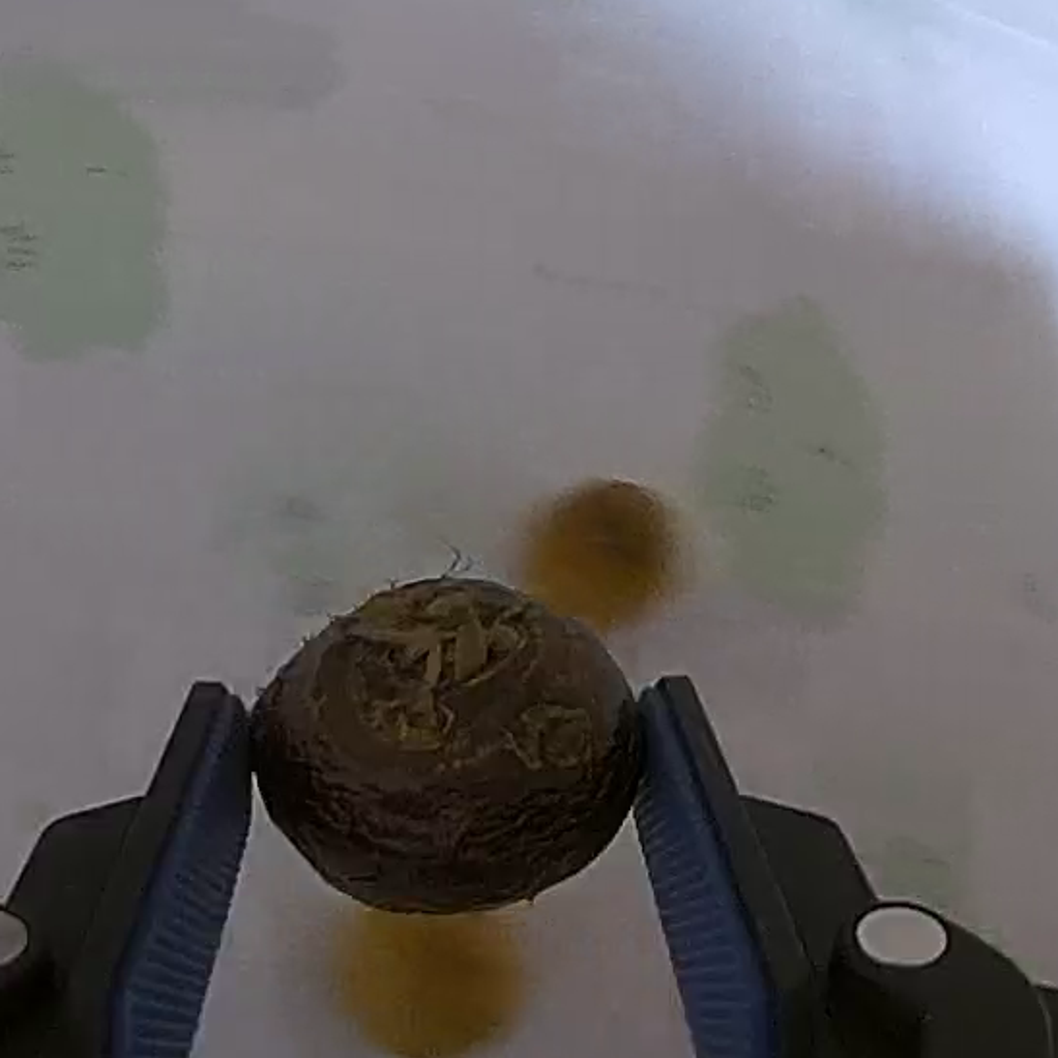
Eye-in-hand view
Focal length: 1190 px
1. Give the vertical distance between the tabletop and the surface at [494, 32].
It's 0 mm up.
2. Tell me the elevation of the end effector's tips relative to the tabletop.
The drop is 61 mm.
